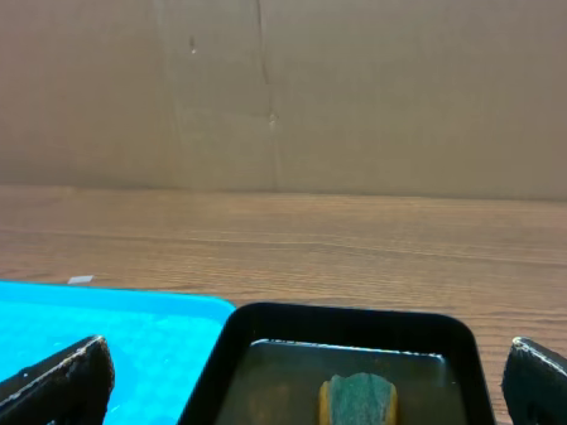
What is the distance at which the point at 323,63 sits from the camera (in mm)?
550

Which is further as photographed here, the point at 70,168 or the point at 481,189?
the point at 70,168

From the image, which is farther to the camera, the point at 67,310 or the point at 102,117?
the point at 102,117

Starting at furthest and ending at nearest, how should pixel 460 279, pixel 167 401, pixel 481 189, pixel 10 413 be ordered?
pixel 481 189 > pixel 460 279 > pixel 167 401 > pixel 10 413

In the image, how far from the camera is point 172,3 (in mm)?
558

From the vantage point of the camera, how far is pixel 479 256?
17.75 inches

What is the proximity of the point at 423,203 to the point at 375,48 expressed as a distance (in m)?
0.225

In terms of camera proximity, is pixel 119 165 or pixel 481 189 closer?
pixel 481 189

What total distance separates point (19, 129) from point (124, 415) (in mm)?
624

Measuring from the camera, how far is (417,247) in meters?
0.478

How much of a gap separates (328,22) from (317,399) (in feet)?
1.466

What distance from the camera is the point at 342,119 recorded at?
1.905ft

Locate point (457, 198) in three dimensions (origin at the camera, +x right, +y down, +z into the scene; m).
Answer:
(0.260, -0.021, 0.595)

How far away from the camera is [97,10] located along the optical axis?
1.930ft

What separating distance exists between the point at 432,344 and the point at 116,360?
0.258 meters

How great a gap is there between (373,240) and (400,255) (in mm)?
45

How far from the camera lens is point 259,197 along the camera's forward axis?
64.6 centimetres

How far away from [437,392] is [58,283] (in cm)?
40.7

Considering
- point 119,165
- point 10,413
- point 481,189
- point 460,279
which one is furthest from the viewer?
point 119,165

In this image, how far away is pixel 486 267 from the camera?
0.430 meters

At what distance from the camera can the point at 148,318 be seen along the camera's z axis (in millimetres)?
396

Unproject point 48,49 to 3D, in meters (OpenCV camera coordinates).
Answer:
(-0.357, -0.249, 0.638)

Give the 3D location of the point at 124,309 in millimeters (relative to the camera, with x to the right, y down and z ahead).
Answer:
(-156, 96, 411)
